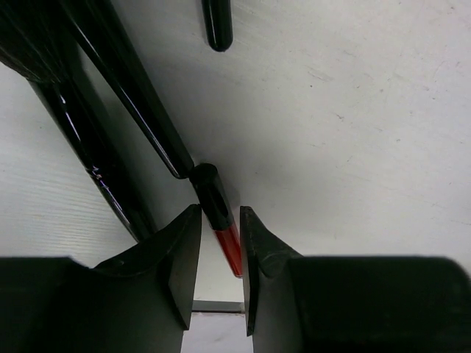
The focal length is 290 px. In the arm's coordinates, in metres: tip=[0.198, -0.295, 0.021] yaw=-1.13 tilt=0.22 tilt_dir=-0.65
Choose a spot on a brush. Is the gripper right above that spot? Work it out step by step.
Brush: at (30, 43)
Going straight down, the gripper lands at: (219, 211)
Gap right in the picture ≈ -0.049 m
Gap up in the picture ≈ 0.089 m
Picture right, in the arm's axes = (cos(yaw), sin(yaw)) = (cos(-1.13), sin(-1.13)) = (0.427, -0.904)
Picture up, in the arm's axes = (-sin(yaw), cos(yaw)) = (0.904, 0.427)
Move = gap right · picture right + gap up · picture up = -0.049 · (0.427, -0.904) + 0.089 · (0.904, 0.427) = (0.060, 0.082) m
Target = tip + move = (0.198, -0.295) + (0.060, 0.082) = (0.258, -0.213) m
Distance to move = √(0.060² + 0.082²) = 0.102 m
Lined up (within 0.02 m)? 0.102 ≥ 0.02, so no
